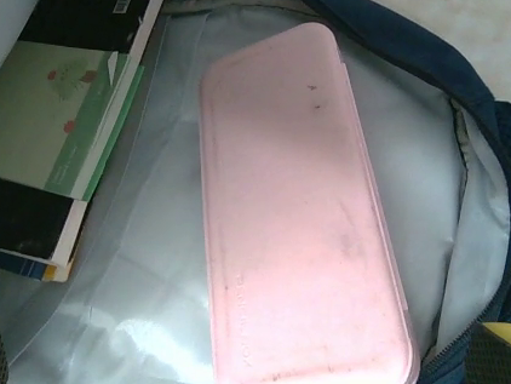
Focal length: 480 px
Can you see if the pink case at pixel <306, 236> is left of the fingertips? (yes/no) no
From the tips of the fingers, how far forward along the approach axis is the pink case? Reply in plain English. 12.5 cm forward.
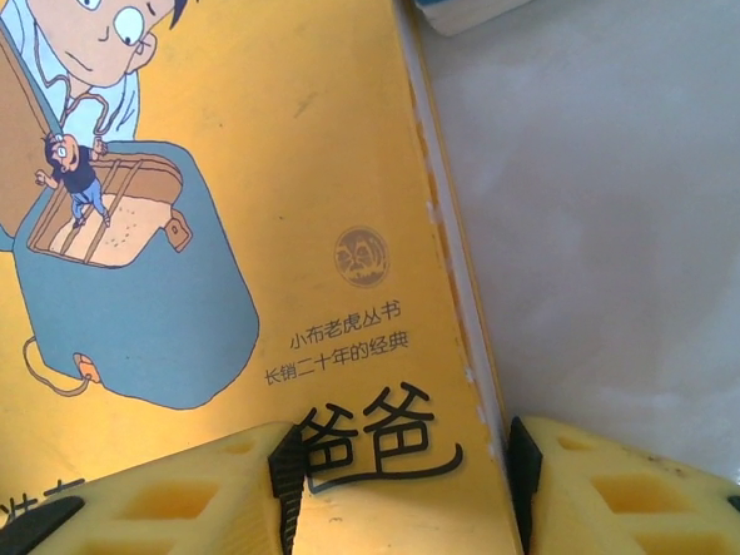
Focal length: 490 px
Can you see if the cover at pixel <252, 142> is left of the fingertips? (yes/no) yes
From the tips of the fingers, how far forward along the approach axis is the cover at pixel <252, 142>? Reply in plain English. 1.4 cm forward.
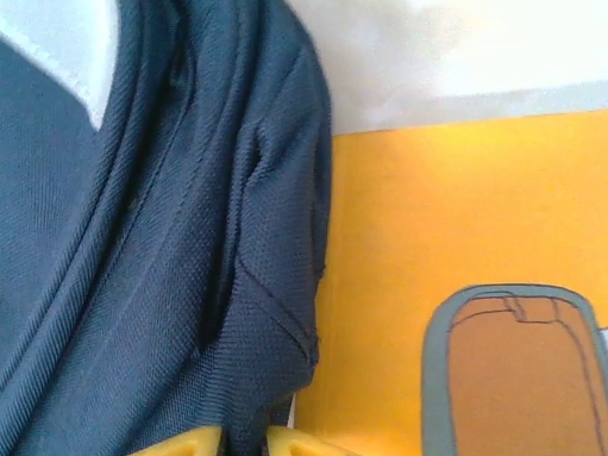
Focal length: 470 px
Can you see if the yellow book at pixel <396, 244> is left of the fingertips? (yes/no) no
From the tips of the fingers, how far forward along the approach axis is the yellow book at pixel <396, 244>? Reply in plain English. 2.8 cm forward.
